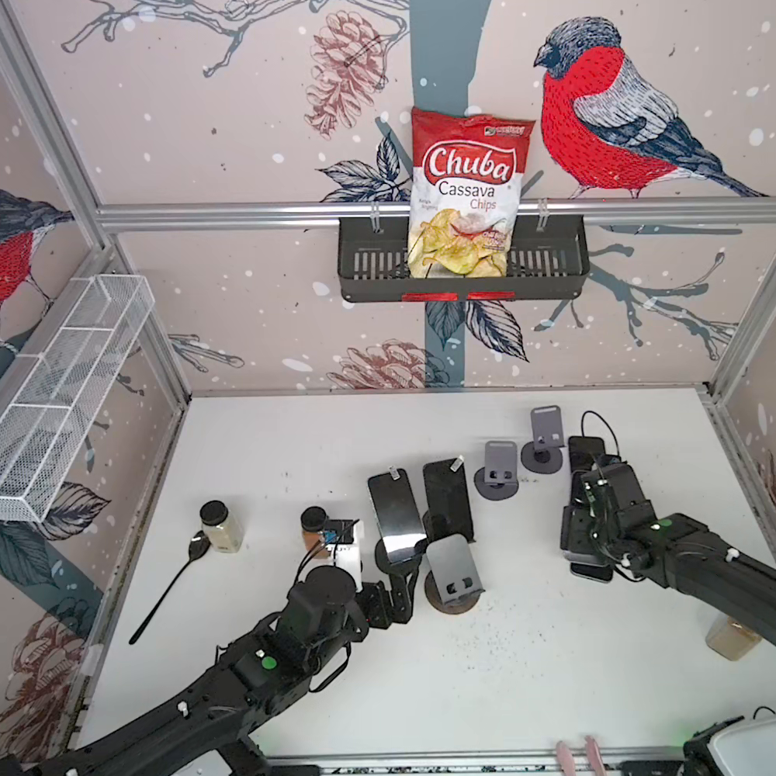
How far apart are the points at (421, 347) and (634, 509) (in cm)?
63.7
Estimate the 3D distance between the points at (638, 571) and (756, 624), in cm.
13.6
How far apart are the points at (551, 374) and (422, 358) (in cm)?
29.1
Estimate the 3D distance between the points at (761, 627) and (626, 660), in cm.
38.0
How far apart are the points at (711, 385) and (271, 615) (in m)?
1.084
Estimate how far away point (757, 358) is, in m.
1.164
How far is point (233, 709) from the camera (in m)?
0.541
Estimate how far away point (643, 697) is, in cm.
83.7
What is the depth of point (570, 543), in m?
0.819
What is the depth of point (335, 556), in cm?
69.9
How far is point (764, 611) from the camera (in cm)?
51.5
